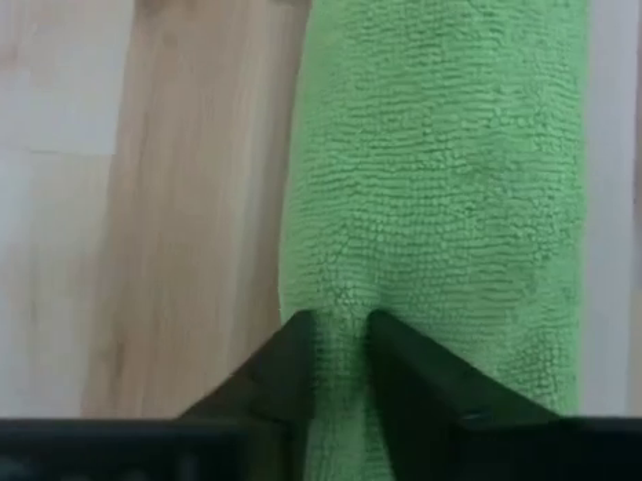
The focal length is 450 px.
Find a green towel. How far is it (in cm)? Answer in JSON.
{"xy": [437, 195], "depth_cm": 11.1}
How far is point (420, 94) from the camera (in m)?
0.112
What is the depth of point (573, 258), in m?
0.115
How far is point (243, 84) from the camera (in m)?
0.143
